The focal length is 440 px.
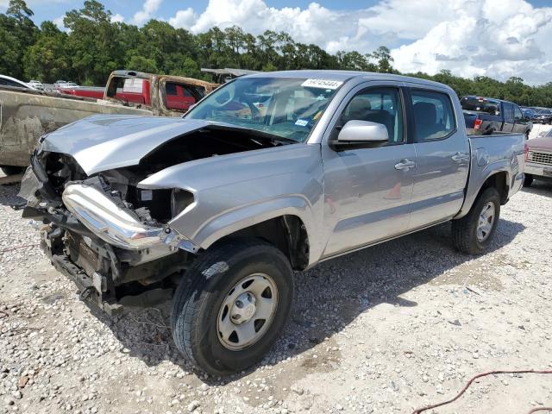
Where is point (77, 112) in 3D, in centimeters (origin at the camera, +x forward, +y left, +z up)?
(589, 269, 128)

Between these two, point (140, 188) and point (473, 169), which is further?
point (473, 169)

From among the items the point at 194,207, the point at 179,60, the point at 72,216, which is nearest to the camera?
the point at 194,207

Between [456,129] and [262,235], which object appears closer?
[262,235]

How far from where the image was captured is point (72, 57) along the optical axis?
163 feet

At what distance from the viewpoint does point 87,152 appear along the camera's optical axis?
2.63 m

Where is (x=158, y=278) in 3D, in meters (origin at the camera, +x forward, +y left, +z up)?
(2.77, 0.75, -0.45)

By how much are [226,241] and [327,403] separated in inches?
46.5

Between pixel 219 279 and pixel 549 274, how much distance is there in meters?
4.19

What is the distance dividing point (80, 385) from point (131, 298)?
63cm

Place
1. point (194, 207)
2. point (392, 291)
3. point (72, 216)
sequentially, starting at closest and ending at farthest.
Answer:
point (194, 207) → point (72, 216) → point (392, 291)

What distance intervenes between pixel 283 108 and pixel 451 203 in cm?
214

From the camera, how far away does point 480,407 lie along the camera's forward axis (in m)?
2.76

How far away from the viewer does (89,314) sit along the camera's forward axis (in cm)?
341

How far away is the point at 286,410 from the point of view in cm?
260

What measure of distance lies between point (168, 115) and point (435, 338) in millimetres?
6619

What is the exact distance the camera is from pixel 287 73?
388cm

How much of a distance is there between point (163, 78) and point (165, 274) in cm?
706

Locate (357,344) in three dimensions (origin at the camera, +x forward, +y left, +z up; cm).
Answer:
(331, -62, -104)

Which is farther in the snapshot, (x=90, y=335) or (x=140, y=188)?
(x=90, y=335)

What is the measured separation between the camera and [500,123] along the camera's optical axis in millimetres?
16125

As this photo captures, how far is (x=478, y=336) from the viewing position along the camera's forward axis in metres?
3.54

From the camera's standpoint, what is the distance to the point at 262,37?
69.1m
